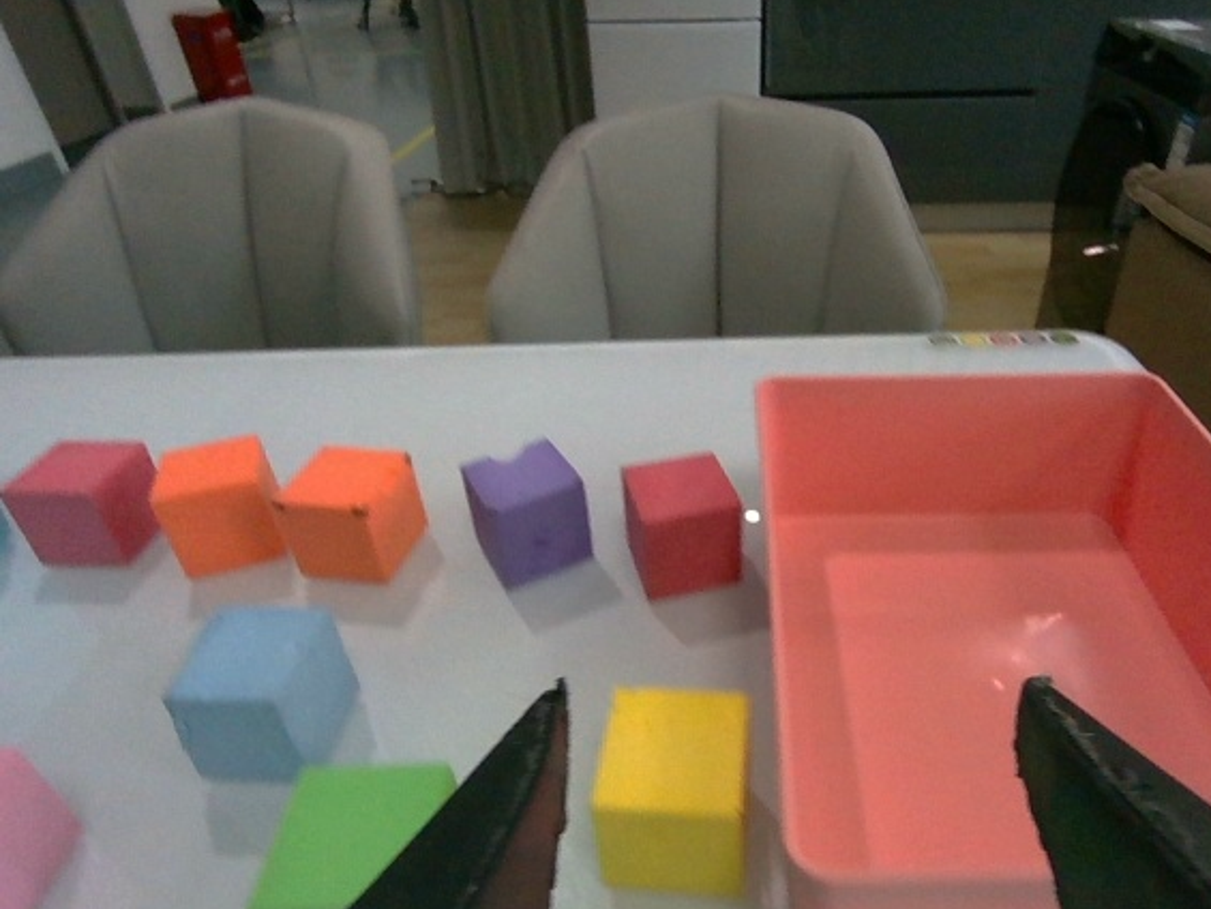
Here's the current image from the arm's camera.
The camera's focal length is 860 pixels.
The real-world width of the block at (669, 802) is close to 6 centimeters.
Seen from the camera, the block at (669, 802) lies at a depth of 35 centimeters.
